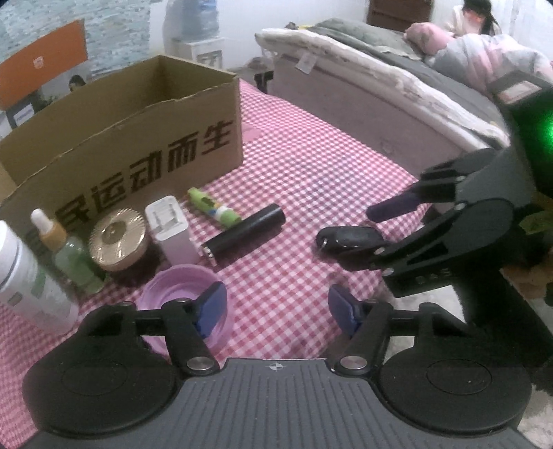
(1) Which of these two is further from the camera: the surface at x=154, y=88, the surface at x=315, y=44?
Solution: The surface at x=315, y=44 is the more distant one.
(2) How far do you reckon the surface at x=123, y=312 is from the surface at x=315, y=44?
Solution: Roughly 0.683 m in a straight line.
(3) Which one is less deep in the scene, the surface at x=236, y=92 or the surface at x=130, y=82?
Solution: Should be the surface at x=236, y=92.
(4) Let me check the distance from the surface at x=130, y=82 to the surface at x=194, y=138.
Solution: Around 0.198 m, point to point.
